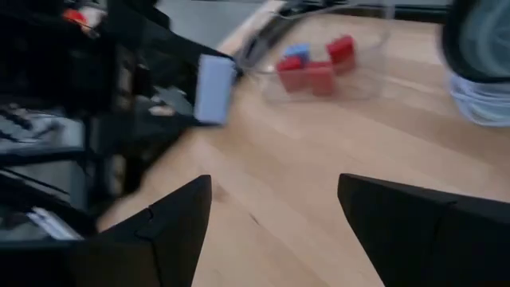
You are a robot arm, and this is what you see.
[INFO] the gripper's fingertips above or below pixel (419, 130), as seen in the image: below
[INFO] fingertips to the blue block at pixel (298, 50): 7.1 cm right / 4.8 cm up / 42.8 cm forward
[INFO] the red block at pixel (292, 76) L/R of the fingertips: right
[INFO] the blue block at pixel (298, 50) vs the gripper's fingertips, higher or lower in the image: higher
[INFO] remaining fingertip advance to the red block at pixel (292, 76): 39.7 cm
